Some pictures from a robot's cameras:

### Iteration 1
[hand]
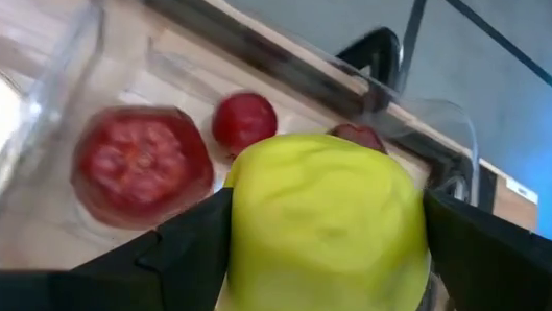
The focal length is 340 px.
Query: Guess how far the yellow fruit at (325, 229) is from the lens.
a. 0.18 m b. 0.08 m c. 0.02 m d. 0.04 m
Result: b
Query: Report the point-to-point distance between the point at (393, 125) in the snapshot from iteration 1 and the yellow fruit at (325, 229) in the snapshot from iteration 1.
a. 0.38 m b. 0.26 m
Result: b
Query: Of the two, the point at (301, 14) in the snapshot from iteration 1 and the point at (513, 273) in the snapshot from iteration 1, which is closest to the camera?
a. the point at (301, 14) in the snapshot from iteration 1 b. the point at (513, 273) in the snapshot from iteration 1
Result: b

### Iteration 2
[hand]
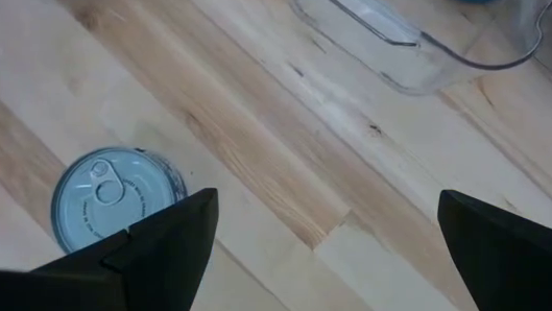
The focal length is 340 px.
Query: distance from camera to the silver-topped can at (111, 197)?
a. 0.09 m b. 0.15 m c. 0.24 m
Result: c
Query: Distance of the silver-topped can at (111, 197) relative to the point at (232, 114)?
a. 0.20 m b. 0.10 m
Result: b
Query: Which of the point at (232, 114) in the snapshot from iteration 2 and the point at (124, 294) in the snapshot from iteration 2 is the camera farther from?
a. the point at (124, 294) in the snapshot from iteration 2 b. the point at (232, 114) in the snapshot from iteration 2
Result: b
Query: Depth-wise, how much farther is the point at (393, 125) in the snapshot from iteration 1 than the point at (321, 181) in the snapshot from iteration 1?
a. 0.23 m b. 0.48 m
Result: a

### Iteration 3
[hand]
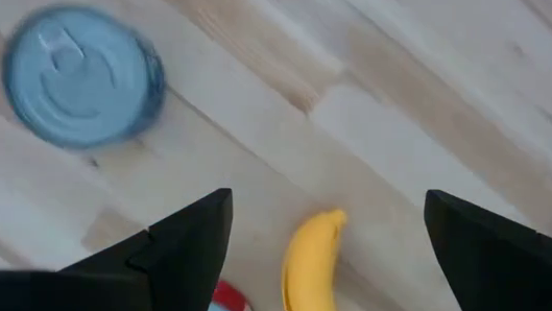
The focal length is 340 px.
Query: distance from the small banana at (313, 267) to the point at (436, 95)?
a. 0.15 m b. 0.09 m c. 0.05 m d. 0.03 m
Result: a
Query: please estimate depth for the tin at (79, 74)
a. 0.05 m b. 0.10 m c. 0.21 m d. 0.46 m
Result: c

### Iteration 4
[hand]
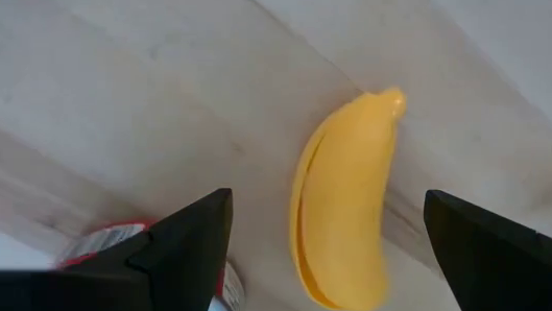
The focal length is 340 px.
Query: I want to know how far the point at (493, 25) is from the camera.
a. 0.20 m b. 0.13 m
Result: b
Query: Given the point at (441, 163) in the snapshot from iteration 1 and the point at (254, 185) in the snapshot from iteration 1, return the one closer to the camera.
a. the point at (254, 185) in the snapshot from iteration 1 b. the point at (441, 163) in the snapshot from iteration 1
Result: a

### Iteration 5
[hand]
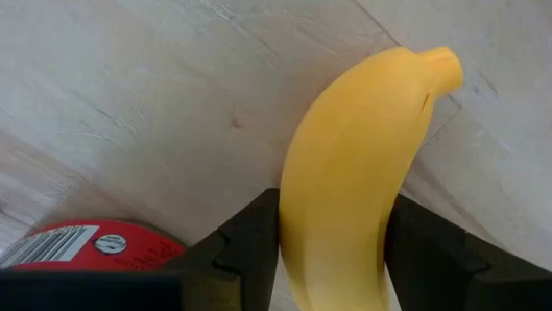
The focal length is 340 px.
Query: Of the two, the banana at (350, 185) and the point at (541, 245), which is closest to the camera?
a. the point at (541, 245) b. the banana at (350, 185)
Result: b
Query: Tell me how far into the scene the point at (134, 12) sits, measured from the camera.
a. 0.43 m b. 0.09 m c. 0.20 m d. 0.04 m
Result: b
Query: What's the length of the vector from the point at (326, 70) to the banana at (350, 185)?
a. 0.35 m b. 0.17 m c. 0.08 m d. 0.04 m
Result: d
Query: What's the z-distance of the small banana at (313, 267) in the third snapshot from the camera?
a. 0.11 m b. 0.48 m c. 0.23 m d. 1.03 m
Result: c

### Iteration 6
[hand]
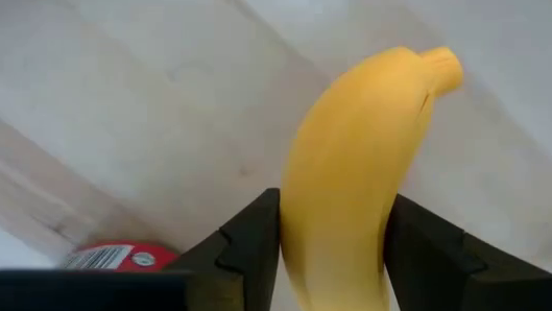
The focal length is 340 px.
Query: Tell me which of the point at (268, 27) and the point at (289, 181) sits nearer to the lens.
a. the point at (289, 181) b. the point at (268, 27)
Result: a
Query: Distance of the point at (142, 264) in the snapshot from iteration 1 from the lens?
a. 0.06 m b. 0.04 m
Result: a
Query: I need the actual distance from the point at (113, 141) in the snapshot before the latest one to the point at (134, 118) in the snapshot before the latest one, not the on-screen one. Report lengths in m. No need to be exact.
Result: 0.01 m.
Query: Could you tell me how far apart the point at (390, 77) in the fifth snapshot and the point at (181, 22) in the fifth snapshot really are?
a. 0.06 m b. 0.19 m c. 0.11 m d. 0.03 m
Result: a
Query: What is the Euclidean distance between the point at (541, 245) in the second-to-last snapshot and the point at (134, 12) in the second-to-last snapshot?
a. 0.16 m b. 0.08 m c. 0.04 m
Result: a
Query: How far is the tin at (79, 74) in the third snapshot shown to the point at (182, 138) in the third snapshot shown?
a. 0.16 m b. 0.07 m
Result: b
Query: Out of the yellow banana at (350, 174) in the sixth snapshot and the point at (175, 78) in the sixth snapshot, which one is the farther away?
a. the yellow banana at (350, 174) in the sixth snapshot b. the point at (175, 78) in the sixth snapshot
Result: b
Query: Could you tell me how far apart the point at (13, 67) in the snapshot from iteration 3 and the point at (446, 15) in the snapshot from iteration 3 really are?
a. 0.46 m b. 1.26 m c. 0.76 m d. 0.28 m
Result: d
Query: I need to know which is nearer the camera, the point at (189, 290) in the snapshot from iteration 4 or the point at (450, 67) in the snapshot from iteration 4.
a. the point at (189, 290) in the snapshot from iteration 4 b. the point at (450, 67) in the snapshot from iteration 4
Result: a
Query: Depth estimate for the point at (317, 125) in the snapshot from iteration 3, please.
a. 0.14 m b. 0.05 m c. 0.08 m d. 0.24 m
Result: d
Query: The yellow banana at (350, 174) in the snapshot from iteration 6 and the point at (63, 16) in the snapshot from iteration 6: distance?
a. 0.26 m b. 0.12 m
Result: b
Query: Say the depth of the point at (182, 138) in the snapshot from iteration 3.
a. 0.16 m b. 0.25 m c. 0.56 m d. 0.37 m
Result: b
